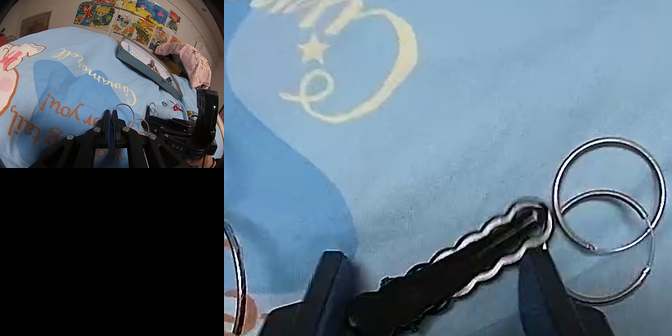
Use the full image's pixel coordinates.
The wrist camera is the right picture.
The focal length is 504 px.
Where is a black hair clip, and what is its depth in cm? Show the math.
Pixel: (451, 270)
Edge pixels: (353, 333), (549, 208)
Size in pixels = sqrt((549 - 353)^2 + (333 - 208)^2) = 232 px
Actual size: about 5.2 cm
Depth = focal length * actual size / size in pixels = 504 * 5.2 / 232 = 11.3 cm
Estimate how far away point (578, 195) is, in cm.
11.1
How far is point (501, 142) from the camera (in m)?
0.12
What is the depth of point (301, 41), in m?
0.14
